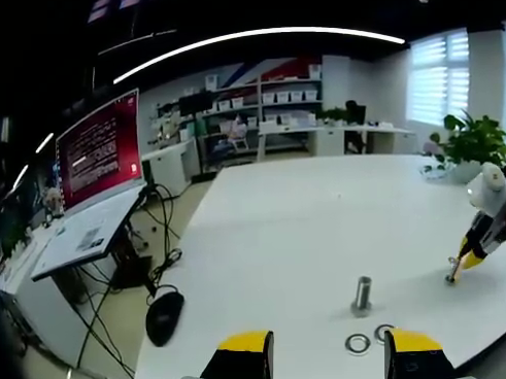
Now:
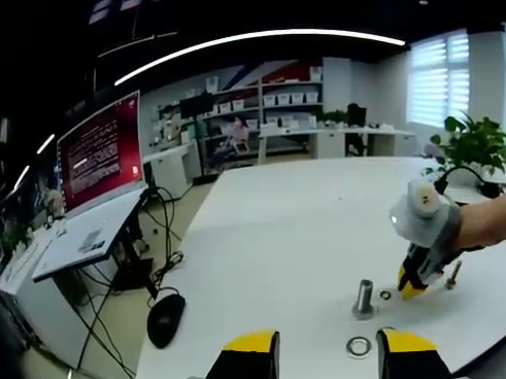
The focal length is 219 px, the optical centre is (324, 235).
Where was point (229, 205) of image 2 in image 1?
[228, 203]
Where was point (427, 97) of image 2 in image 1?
[426, 95]
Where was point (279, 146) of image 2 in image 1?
[278, 144]
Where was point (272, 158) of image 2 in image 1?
[271, 155]
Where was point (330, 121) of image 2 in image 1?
[329, 118]
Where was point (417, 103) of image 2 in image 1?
[417, 101]
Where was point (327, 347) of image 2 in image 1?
[325, 345]
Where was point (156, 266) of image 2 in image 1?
[154, 263]
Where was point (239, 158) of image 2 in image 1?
[238, 155]
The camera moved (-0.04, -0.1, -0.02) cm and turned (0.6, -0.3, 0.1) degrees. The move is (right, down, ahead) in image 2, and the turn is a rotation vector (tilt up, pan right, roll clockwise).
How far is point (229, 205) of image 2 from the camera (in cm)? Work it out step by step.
In image 1: (228, 203)
Lens distortion: too large to triangulate
Depth ≈ 70.7 cm
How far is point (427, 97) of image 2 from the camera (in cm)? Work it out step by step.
In image 1: (426, 95)
Lens distortion: too large to triangulate
Depth ≈ 307.7 cm
